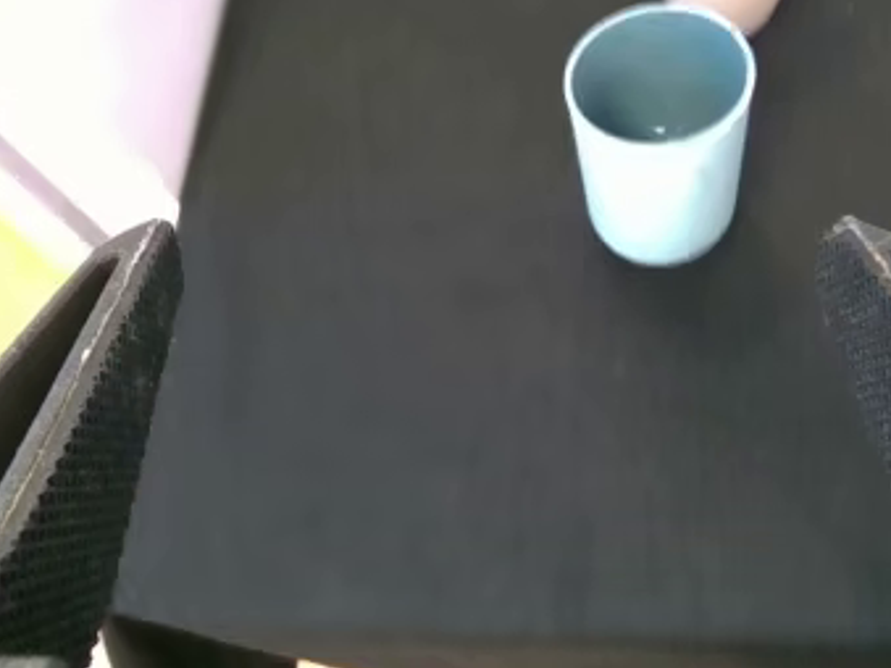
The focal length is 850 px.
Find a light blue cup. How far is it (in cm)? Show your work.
Pixel: (661, 69)
Edges: (661, 3), (661, 264)
Span in pixels = 264 - 3 = 261 px
Actual span ≈ 11.2 cm
Distance from the camera = focal length · actual span / span in pixels = 850 · 11.2 / 261 = 36.5 cm
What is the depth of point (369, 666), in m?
0.39
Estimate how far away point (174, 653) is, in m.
0.42
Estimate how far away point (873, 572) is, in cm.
31.2
